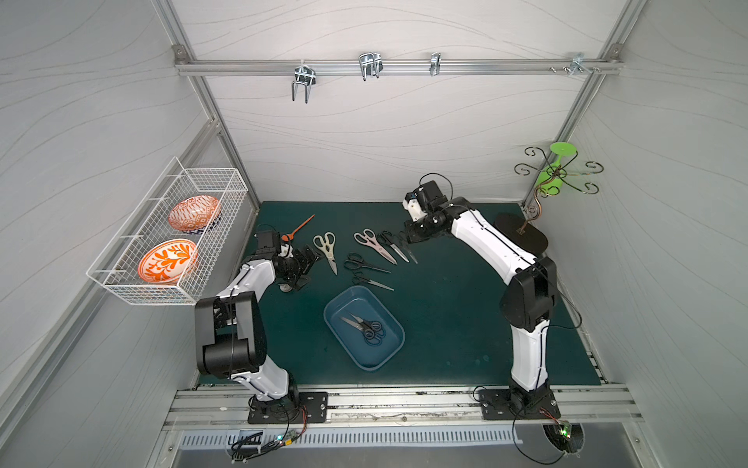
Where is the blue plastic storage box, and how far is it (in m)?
(359, 301), 0.942 m
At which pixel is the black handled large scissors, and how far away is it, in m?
(368, 328), 0.873 m
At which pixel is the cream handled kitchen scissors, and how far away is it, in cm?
(326, 242), 109.5 cm
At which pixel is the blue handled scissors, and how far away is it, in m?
(378, 337), 0.861 m
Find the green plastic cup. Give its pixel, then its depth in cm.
(550, 179), 89.8 cm
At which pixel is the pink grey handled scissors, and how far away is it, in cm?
(367, 237), 111.7 cm
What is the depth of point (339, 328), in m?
0.890
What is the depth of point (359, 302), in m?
0.942
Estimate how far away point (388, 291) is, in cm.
98.1
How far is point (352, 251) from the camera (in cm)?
107.0
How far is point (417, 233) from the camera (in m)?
0.810
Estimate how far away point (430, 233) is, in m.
0.773
